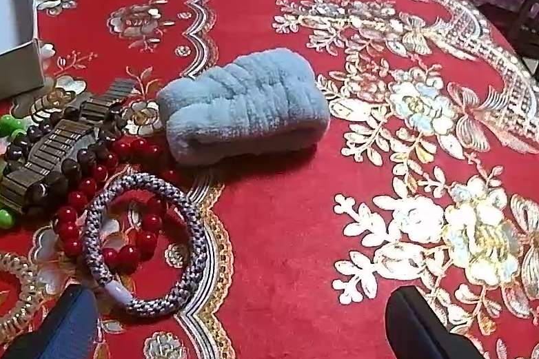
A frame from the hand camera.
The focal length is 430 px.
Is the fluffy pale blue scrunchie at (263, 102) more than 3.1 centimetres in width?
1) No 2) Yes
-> 2
